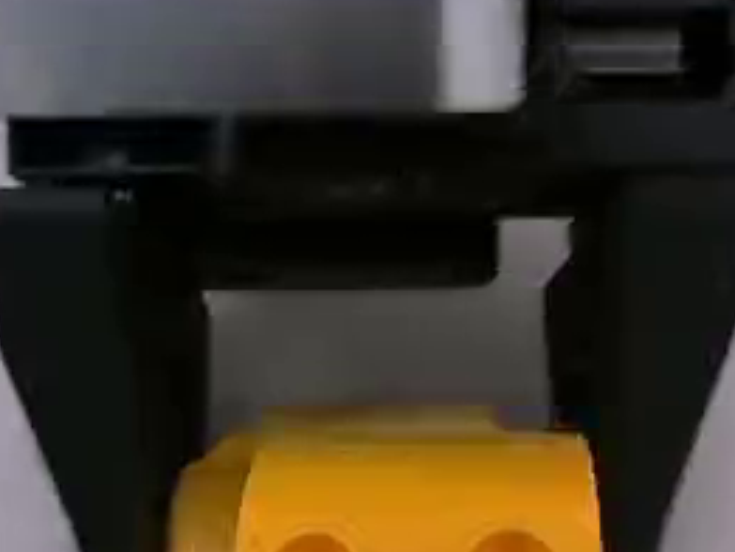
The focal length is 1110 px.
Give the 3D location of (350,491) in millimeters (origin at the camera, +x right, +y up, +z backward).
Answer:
(-1, -19, -96)

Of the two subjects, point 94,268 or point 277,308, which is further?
point 277,308

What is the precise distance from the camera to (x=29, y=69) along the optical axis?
0.330 feet

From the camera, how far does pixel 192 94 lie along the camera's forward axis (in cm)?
10.2

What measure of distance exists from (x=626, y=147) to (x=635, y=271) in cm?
1.5

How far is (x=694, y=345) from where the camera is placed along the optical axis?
0.439 feet

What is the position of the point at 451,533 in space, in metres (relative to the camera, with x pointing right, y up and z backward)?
(0.007, -0.022, -0.092)

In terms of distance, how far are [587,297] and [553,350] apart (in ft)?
0.11

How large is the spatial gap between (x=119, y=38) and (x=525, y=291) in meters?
0.13

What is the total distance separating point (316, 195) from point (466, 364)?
0.254 feet

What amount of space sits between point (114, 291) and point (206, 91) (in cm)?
3.9

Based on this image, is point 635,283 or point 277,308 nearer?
point 635,283

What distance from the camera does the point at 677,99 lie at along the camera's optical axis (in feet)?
0.47

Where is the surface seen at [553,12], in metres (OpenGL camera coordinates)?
(0.023, 0.033, -0.138)

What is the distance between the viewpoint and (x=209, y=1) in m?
0.10

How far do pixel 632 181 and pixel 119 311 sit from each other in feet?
0.21

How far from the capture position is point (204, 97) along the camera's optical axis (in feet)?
0.34

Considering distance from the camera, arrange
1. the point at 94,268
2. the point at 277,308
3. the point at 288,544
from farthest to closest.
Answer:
1. the point at 277,308
2. the point at 94,268
3. the point at 288,544

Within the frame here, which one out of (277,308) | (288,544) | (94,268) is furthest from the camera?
(277,308)

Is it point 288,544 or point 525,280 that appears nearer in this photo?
point 288,544

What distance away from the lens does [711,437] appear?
194 mm

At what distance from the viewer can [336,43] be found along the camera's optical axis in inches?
3.91

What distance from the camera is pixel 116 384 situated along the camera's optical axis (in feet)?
0.44
